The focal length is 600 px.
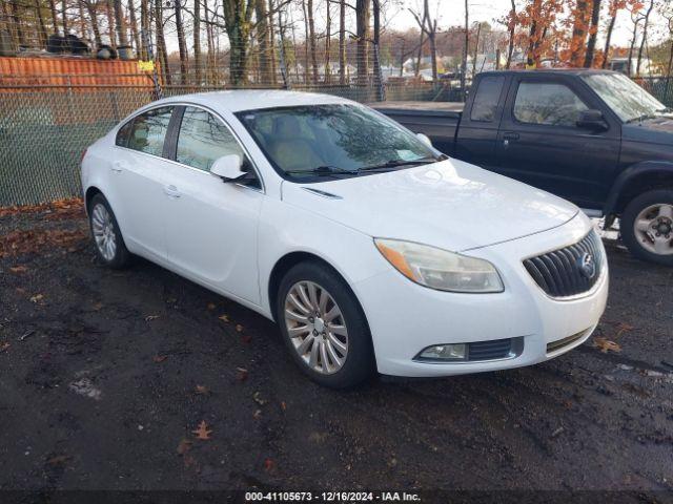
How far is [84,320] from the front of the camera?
4.64 meters

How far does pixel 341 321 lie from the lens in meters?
3.38

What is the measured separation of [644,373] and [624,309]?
1110 mm

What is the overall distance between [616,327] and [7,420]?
4.07 m

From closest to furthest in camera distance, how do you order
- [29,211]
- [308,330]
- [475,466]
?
[475,466]
[308,330]
[29,211]

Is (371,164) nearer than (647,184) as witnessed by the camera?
Yes

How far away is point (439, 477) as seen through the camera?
2.83 meters

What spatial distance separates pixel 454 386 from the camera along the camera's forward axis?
3.61 metres

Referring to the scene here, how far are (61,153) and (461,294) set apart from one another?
24.9ft

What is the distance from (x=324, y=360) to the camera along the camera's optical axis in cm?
352

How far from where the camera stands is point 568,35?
16062 mm

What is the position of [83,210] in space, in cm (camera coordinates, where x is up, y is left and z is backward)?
(57, 347, -824)

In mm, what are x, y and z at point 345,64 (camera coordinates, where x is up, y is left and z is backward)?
(4483, -213, -14344)

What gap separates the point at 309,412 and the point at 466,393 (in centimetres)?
94

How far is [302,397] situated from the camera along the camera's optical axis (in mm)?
3523

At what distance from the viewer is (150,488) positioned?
2.79 meters

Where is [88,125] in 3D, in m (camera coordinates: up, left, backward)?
(1.91, 3.73, -9.05)

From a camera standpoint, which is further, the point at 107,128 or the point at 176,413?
the point at 107,128

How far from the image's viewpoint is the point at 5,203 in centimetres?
840

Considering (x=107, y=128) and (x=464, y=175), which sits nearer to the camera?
(x=464, y=175)

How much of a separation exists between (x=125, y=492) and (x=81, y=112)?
749cm

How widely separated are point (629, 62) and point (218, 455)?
2497 cm

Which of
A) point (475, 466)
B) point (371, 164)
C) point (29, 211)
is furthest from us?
point (29, 211)
